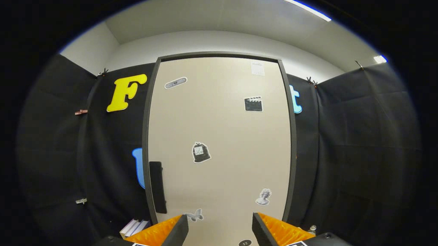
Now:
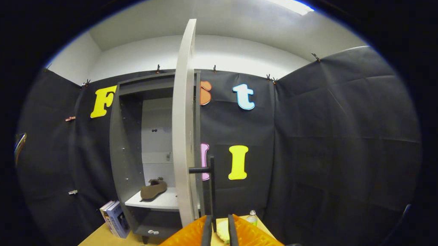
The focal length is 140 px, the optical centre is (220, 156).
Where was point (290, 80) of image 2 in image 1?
[333, 85]
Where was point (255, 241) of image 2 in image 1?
on the gripper
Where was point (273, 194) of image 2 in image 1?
[314, 203]
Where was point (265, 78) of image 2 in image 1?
[306, 81]
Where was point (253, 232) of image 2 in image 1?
on the gripper
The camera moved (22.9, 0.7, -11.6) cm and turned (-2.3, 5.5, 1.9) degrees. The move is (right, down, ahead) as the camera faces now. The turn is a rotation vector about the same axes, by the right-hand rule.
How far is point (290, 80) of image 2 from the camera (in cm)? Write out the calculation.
Same point in image 1: (333, 85)
Lens distortion: too large to triangulate
Estimated depth ≈ 81.2 cm
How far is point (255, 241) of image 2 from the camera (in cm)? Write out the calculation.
Same point in image 1: it moves with the camera, so can't triangulate
Estimated depth ≈ 8.4 cm
